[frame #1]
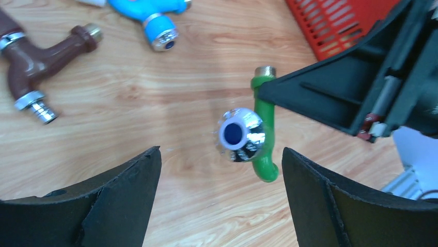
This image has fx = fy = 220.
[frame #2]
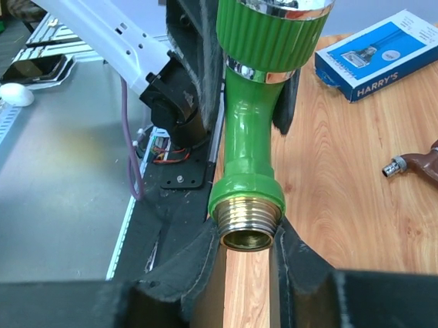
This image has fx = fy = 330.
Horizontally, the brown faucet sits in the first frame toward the left.
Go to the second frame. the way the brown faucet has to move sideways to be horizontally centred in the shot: left.
